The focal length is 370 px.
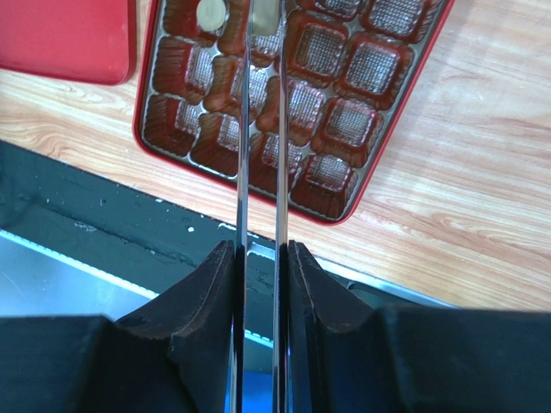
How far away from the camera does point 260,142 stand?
288 millimetres

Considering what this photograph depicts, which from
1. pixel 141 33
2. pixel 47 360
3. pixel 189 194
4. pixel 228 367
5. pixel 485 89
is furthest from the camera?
pixel 189 194

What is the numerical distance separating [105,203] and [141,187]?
5.2 centimetres

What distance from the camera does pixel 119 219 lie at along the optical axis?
39.5 cm

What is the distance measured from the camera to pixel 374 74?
283 millimetres

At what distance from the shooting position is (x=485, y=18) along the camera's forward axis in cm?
25.7

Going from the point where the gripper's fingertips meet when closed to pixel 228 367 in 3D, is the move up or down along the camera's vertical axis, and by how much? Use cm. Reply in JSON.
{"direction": "down", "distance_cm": 3.1}

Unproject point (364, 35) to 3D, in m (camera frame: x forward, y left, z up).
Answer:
(0.275, -0.065, 0.127)

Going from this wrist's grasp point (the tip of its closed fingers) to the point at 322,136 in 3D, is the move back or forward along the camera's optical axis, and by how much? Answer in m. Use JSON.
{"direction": "forward", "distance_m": 0.145}

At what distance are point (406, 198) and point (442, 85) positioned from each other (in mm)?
93

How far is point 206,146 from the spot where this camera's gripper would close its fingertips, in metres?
0.16

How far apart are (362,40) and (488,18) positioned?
8.3 cm

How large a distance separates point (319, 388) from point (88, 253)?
42.7 cm

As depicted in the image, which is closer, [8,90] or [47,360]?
[47,360]

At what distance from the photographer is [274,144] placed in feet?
0.94

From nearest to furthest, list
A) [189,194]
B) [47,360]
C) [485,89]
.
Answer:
[47,360] < [485,89] < [189,194]

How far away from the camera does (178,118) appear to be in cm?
29.0

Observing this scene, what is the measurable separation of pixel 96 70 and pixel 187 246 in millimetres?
192

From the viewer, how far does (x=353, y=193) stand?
0.27 meters

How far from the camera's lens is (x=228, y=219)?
1.199 feet

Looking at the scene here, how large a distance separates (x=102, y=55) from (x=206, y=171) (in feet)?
0.51

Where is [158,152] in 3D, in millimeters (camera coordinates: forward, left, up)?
(292, 94, 43)

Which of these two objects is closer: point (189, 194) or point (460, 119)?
point (460, 119)

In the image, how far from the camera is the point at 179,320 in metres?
0.07

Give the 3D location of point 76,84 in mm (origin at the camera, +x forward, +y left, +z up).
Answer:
(348, 193, 118)

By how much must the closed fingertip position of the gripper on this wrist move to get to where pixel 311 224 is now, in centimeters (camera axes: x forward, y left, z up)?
(20.0, -4.1, 0.0)

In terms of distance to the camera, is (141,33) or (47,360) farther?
(141,33)
